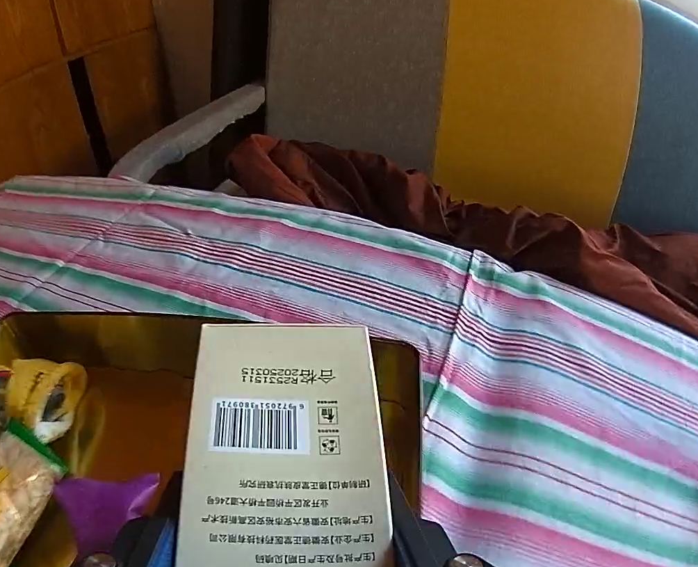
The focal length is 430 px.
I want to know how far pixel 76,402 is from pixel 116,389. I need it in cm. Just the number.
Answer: 2.9
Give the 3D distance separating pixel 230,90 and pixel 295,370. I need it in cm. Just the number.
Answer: 102.0
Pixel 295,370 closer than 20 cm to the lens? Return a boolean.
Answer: True
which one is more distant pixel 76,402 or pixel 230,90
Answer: pixel 230,90
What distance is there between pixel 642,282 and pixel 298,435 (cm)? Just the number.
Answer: 38.3
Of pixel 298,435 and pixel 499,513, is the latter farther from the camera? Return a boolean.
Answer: True
